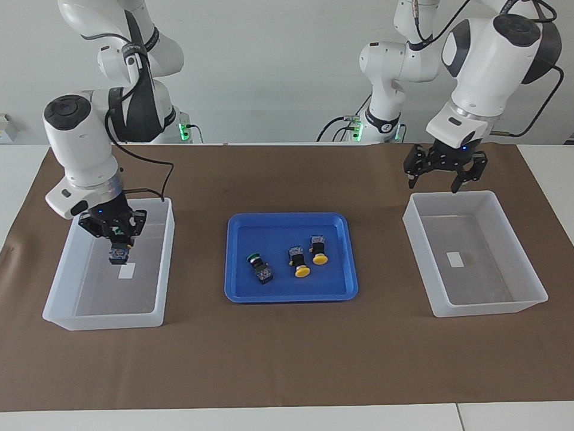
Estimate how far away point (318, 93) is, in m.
1.84
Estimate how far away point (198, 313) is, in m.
0.90
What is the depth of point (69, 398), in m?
0.78
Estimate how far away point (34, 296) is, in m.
0.91
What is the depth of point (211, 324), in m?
0.88
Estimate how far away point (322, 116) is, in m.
1.95
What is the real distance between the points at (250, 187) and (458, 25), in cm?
68.6
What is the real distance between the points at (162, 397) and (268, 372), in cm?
23.3
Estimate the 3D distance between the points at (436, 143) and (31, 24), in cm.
165.3
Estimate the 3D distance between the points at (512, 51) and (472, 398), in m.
0.69
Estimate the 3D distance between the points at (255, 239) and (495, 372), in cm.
65.4
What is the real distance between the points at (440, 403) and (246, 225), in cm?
63.1
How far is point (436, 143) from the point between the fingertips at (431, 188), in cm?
12.8
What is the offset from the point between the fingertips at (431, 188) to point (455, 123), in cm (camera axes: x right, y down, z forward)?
-3.6, -9.6, -18.0
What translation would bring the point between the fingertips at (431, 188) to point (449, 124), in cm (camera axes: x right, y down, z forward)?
-4.5, -9.5, -17.9
